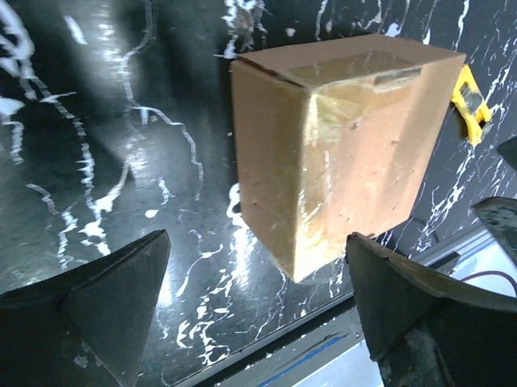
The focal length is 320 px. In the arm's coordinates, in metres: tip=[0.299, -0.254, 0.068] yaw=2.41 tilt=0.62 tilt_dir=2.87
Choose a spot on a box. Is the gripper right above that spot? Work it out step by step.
Box: at (338, 118)
Where the gripper would land: (204, 182)
Gap right in the picture ≈ 0.037 m
Gap up in the picture ≈ 0.053 m
Picture right, in the arm's axes = (cos(yaw), sin(yaw)) = (cos(2.41), sin(2.41)) = (-0.744, 0.668)
Picture up, in the arm's axes = (-sin(yaw), cos(yaw)) = (-0.668, -0.744)
Move = gap right × picture right + gap up × picture up = 0.037 × (-0.744, 0.668) + 0.053 × (-0.668, -0.744) = (-0.063, -0.015) m
Target = tip + move = (0.299, -0.254) + (-0.063, -0.015) = (0.236, -0.269) m
Distance to move = √((-0.063)² + (-0.015)²) = 0.065 m
Lined up (within 0.02 m)? 0.065 ≥ 0.02, so no
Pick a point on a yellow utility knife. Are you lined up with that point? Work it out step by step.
Yellow utility knife: at (467, 98)
Where the gripper would land: (204, 182)
Gap right in the picture ≈ 0.251 m
Gap up in the picture ≈ 0.017 m
Picture right, in the arm's axes = (cos(yaw), sin(yaw)) = (cos(2.41), sin(2.41)) = (-0.744, 0.668)
Picture up, in the arm's axes = (-sin(yaw), cos(yaw)) = (-0.668, -0.744)
Move = gap right × picture right + gap up × picture up = 0.251 × (-0.744, 0.668) + 0.017 × (-0.668, -0.744) = (-0.198, 0.155) m
Target = tip + move = (0.299, -0.254) + (-0.198, 0.155) = (0.101, -0.099) m
Distance to move = √((-0.198)² + 0.155²) = 0.251 m
Lined up (within 0.02 m)? 0.251 ≥ 0.02, so no
